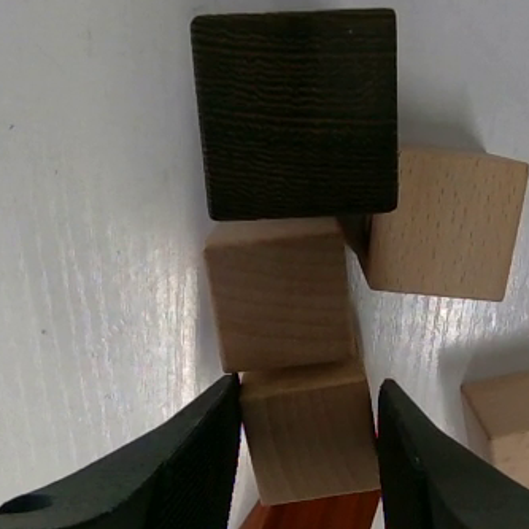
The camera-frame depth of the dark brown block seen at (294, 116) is 3.6 inches.
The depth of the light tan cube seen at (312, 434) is 5.5 inches.
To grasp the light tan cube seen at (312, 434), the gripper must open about 1.1 inches.
